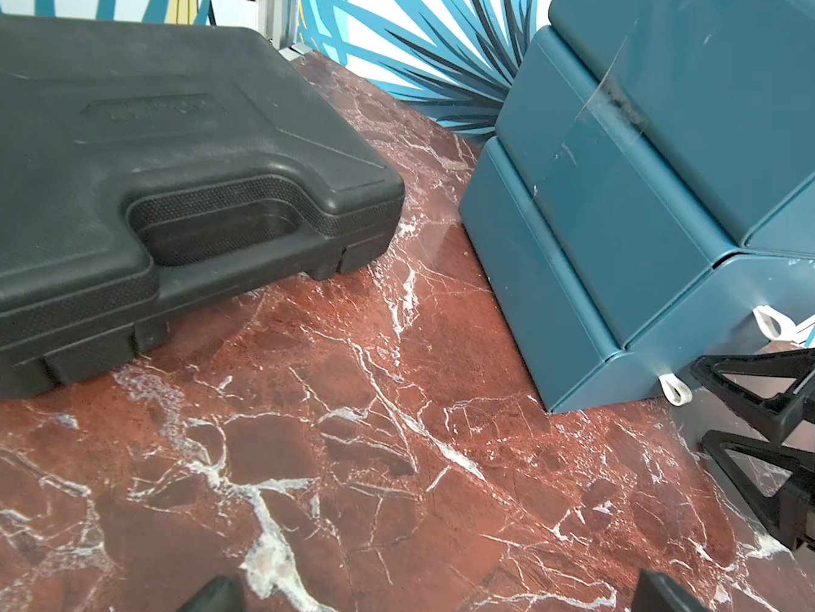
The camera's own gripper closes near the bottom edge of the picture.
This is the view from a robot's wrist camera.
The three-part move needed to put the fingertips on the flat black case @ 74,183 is 15.8 cm to the left, 7.1 cm up and 12.9 cm forward.
